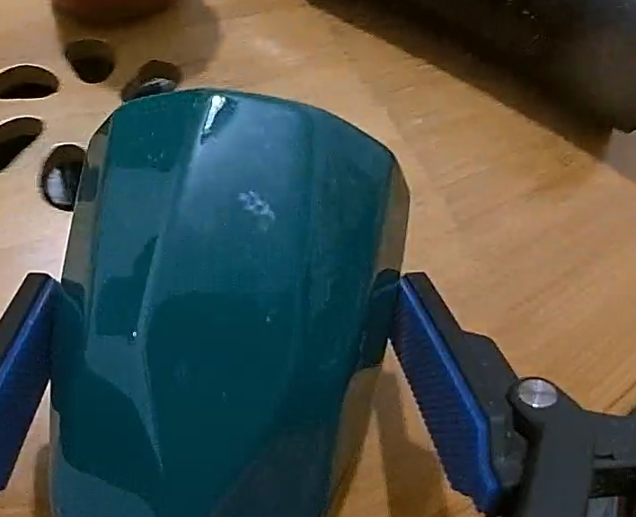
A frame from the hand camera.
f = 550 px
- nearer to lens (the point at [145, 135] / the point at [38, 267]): point at [145, 135]
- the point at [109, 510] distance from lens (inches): 3.2
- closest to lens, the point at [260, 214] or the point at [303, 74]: point at [260, 214]
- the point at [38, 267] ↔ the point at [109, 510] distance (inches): 3.5
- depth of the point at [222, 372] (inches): 3.2
